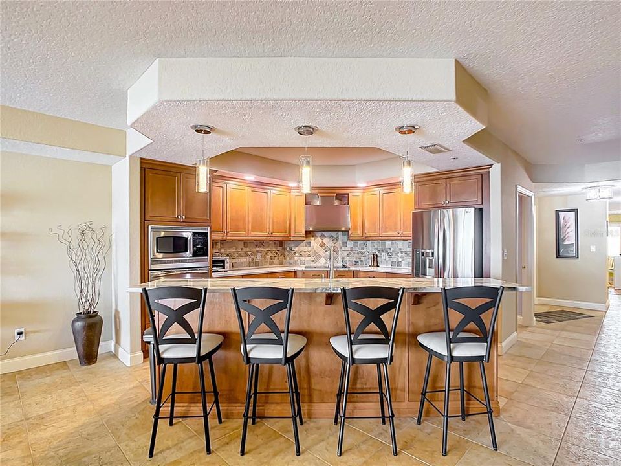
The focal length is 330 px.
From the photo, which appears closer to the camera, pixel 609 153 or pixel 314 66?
pixel 314 66

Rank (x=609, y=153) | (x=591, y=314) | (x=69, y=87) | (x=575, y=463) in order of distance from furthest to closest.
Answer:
(x=591, y=314), (x=609, y=153), (x=69, y=87), (x=575, y=463)

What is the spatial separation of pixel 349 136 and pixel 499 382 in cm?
277

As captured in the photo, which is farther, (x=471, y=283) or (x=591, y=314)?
(x=591, y=314)

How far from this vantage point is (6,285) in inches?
134

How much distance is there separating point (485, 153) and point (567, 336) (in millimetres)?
3244

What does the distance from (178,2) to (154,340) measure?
199 cm

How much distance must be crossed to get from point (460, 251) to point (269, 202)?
291 cm

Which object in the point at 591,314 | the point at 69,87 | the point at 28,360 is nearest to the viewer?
the point at 69,87

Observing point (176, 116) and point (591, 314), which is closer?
point (176, 116)

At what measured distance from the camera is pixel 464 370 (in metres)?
2.61

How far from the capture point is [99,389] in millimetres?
3023

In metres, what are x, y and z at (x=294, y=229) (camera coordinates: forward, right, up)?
(5.53, -0.28, 0.06)

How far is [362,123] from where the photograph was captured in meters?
2.55

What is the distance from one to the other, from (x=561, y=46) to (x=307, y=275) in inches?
166

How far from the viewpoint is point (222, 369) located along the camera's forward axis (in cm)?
261

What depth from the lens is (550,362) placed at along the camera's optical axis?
3.74 m

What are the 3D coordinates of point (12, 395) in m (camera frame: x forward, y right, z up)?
(2.92, -2.67, -1.45)

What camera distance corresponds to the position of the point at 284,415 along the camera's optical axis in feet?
8.36

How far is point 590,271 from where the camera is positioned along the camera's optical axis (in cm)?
645

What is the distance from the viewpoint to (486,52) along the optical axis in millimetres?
2109

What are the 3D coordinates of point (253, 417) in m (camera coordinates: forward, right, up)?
(2.27, -0.39, -1.29)

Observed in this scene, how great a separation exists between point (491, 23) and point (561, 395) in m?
3.11
